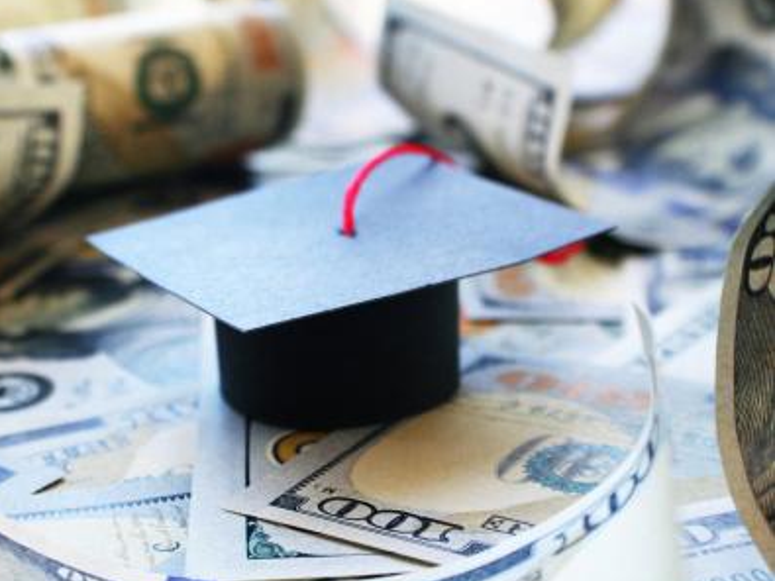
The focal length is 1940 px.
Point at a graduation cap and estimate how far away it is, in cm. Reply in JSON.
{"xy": [342, 279], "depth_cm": 28.3}
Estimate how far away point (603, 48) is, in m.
0.44
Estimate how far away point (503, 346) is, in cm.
32.6
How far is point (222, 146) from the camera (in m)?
0.41
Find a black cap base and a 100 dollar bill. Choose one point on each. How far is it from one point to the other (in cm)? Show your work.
Black cap base: at (346, 362), depth ≈ 28.6 cm
100 dollar bill: at (464, 464), depth ≈ 28.2 cm
Offset in the image plane ≈ 2.2 cm
Depth offset = 28.6 - 28.2 = 0.4 cm
Straight-line distance = sqrt(offset in the image plane^2 + depth offset^2) = sqrt(2.2^2 + 0.4^2) = 2.2 cm
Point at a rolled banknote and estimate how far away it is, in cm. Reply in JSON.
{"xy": [167, 83], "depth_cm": 39.8}
